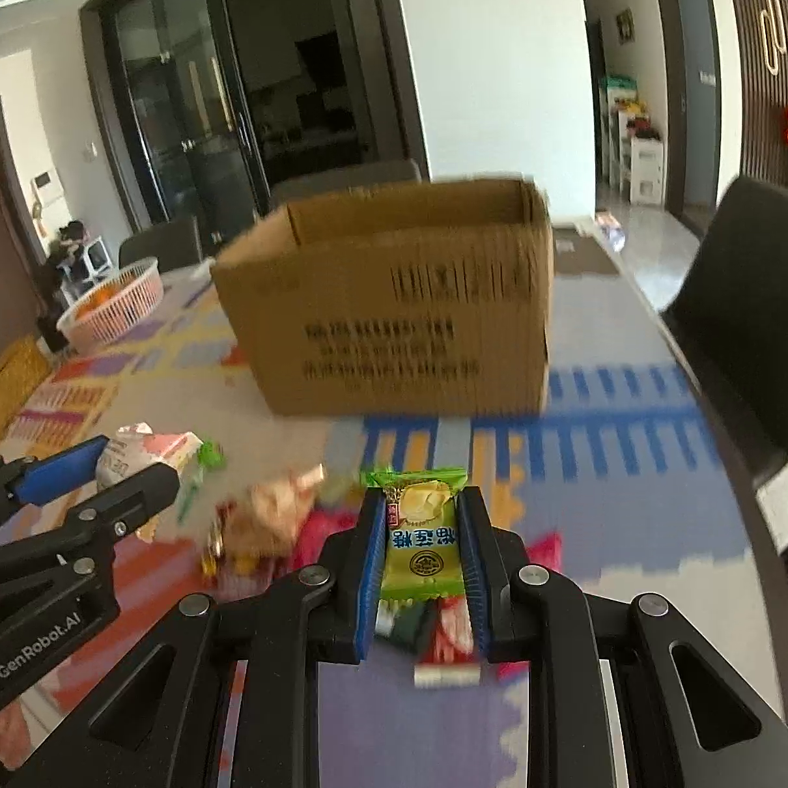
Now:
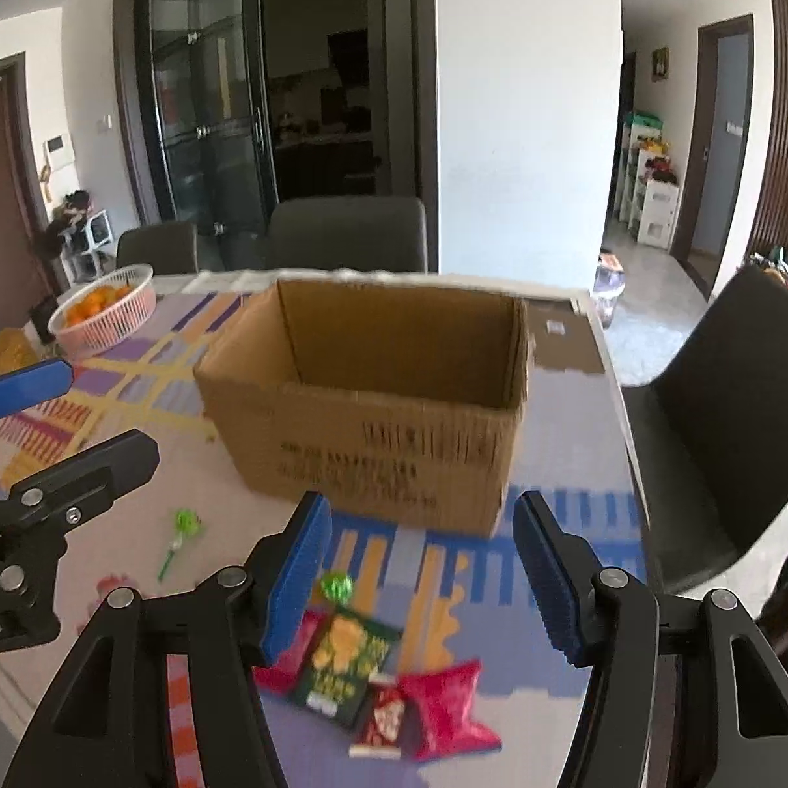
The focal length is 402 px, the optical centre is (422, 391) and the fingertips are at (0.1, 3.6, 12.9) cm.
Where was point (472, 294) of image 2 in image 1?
[478, 182]
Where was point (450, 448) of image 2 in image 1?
[485, 282]
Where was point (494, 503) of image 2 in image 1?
[540, 356]
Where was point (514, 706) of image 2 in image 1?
[607, 587]
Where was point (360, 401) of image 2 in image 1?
[385, 243]
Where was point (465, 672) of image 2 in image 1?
[544, 549]
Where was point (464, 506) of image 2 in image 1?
[508, 367]
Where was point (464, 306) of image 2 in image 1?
[474, 191]
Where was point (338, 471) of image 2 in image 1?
[369, 350]
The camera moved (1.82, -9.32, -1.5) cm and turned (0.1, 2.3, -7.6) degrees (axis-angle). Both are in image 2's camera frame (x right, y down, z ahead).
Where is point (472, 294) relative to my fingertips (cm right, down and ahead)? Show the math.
In image 1: (478, 182)
Lens distortion: too large to triangulate
Depth by eye ≈ 33.4 cm
Right of the camera ≈ 4.3 cm
Down from the camera ≈ -8.2 cm
From the fingertips = (right, down, depth) − fingertips = (4.3, -8.2, 33.4) − (0.1, 3.6, 12.9) = (4.2, -11.8, 20.5) cm
If I closed now, would that point be between the fingertips? no
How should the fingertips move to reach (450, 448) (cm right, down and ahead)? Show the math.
In image 1: (485, 282)
Lens distortion: small
With the camera's turn undone = (485, 282) rotated by (-0.1, -2.3, 7.6) degrees = (482, 292)
Disparity in y = 292 − 448 = -156 px
Pixels from centre = 292 − 391 = -99 px
Depth = (focal length × move down − pixels from centre × move ahead) / disparity = (402 × (-9.32) − (-99) × (-1.5)) / (-156) = (-3746.64 − 148.5) / (-156) = -3895.14 / (-156) = 25.0 cm
Right of the camera = (x − centre x) × depth / focal length = (450 − 422) × 25.0 / 402 = 1.7 cm
Down from the camera = (y − centre y) × depth / focal length = (448 − 391) × 25.0 / 402 = 3.5 cm
From the fingertips = (right, down, depth) − fingertips = (1.7, 3.5, 25.0) − (0.1, 3.6, 12.9) = (1.6, -0.1, 12.1) cm
If I closed now, would that point be between the fingertips? no
